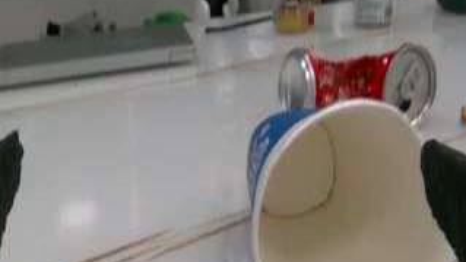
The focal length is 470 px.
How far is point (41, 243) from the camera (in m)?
0.33
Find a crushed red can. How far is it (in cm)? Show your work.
Location: (398, 76)
Edge pixels: (282, 68), (435, 86)
Apparent size = sqrt((435 - 282)^2 + (86 - 68)^2) = 154 px
Actual size: about 13.2 cm
Distance = focal length * actual size / apparent size = 470 * 13.2 / 154 = 40.3 cm
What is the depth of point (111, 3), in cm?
245.2
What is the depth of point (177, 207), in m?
0.35
